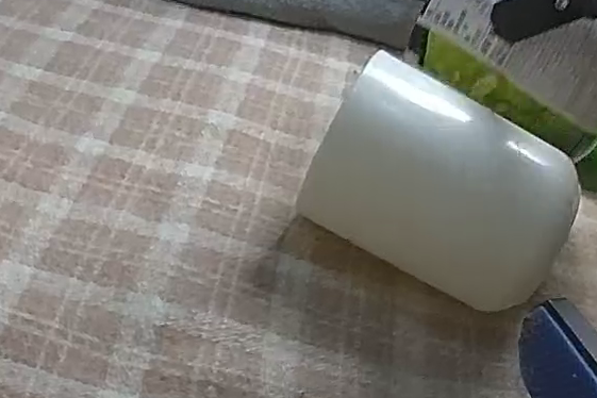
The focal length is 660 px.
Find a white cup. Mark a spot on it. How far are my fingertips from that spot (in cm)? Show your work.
Where the fingertips would meet: at (249, 287), depth: about 13.1 cm
White cup: at (418, 172), depth: about 21.6 cm
Forward = object depth - fingertip depth = 21.6 - 13.1 = 8.5 cm
Right of the fingertips: about 5.7 cm
Down from the fingertips: about -1.6 cm
Distance = sqrt(forward^2 + right^2 + down^2) = sqrt(8.5^2 + 5.7^2 + (-1.6)^2) = 10.4 cm
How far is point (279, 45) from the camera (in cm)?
36.2
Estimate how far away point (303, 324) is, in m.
0.220
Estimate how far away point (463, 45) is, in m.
0.261
